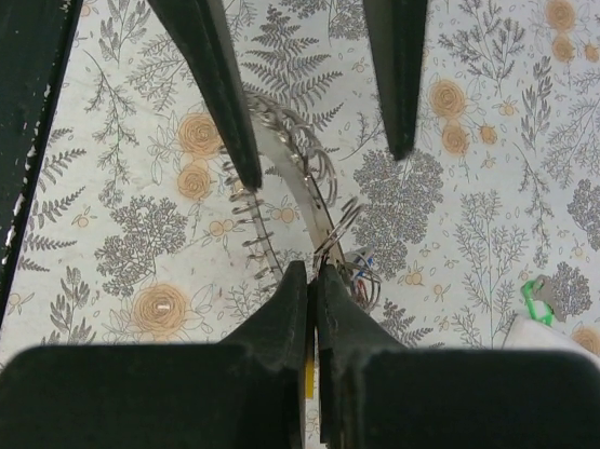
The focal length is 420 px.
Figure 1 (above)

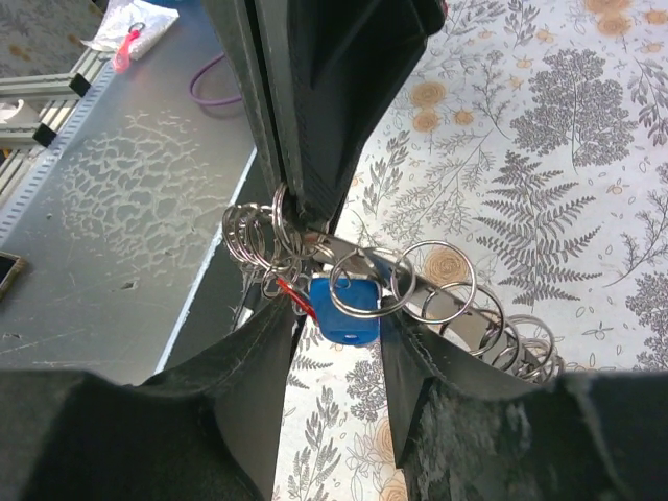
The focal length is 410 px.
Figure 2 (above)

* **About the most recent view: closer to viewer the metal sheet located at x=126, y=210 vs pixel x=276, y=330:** pixel x=276, y=330
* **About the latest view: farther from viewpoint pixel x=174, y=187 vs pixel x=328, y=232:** pixel x=174, y=187
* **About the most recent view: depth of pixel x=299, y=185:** 104 mm
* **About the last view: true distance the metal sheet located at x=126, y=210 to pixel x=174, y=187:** 71 mm
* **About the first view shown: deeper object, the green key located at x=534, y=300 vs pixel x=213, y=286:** the green key located at x=534, y=300
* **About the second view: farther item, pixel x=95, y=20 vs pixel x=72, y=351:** pixel x=95, y=20
